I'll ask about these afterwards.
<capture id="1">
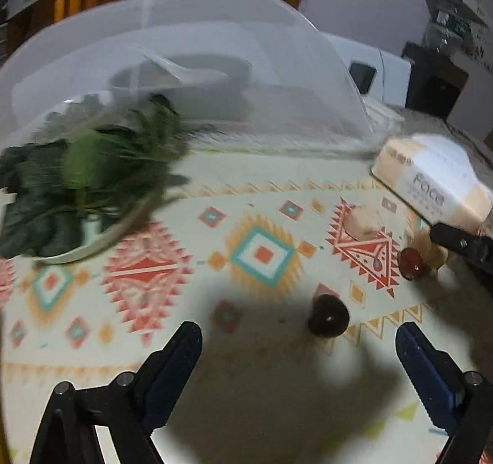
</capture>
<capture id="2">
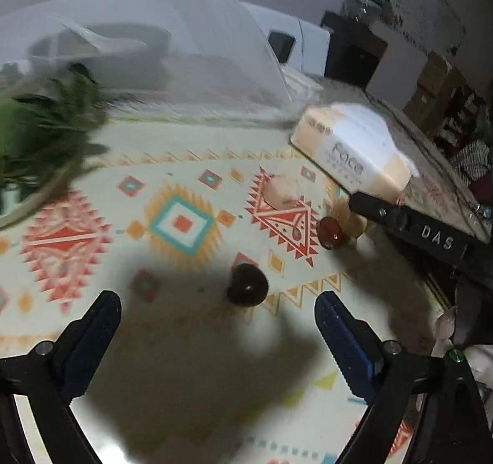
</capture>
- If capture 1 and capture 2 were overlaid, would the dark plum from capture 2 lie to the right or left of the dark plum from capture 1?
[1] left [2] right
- [1]
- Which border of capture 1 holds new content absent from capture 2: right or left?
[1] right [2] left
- [2]
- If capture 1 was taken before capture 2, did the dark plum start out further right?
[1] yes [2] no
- [1]
